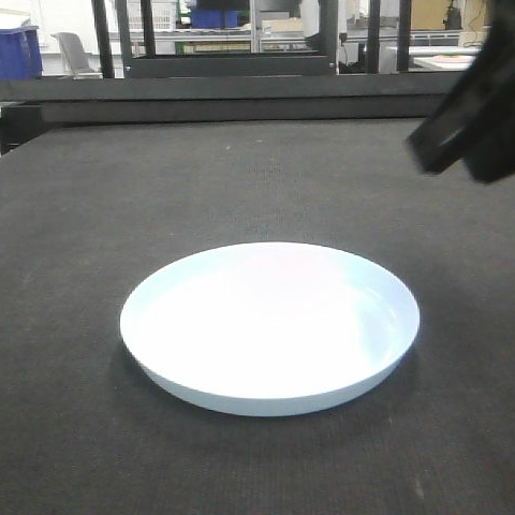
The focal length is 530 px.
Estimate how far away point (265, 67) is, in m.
1.74
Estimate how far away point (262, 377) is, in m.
0.29
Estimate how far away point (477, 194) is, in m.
0.59
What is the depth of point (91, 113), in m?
1.02
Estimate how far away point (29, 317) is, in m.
0.37
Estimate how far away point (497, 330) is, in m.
0.34
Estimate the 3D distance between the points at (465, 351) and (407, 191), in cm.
31.9
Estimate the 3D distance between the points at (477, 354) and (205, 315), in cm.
17.4
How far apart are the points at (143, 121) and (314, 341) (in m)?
0.81
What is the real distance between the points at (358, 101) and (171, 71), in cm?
97.3
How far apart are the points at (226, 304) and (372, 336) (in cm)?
10.4
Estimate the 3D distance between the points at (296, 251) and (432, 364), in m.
0.15
